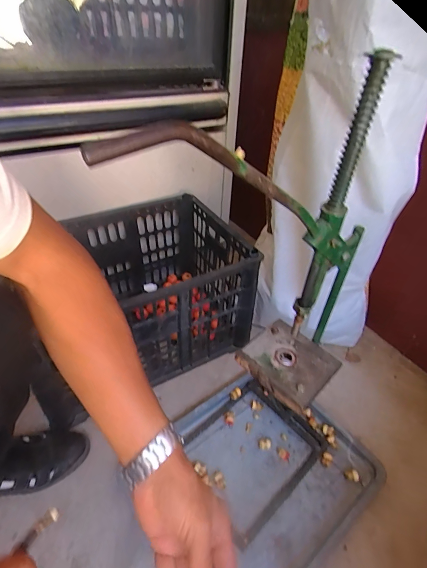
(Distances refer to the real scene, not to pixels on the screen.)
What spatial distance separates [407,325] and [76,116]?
86.6 centimetres

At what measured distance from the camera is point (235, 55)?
2.239 ft

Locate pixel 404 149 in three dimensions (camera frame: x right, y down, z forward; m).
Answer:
(0.268, -0.189, 0.445)

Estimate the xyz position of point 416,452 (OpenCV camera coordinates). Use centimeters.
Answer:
(39.0, 32.5, 61.1)

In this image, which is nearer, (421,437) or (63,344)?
(63,344)

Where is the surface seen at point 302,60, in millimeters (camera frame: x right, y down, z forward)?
(146, -368, 522)

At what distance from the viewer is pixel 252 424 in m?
0.639

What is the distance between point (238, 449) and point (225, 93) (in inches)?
30.34

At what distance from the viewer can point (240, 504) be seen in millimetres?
536

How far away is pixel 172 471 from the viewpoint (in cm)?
29.3

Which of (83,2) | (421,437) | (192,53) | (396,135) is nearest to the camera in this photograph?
(396,135)

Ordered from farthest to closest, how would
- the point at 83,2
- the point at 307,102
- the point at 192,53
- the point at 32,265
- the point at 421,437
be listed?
the point at 192,53, the point at 421,437, the point at 83,2, the point at 307,102, the point at 32,265

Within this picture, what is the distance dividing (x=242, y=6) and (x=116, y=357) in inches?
29.99

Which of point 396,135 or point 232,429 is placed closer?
point 396,135

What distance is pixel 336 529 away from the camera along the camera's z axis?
1.688 ft

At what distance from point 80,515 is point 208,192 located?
764 mm

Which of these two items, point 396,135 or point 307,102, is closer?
point 396,135

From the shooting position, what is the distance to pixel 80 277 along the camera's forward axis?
29.5cm

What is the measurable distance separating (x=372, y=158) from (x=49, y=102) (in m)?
0.562

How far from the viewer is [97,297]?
0.301 metres

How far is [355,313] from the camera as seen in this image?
2.281 ft

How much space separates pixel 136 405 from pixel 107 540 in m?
0.357

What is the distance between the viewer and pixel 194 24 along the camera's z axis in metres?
0.702
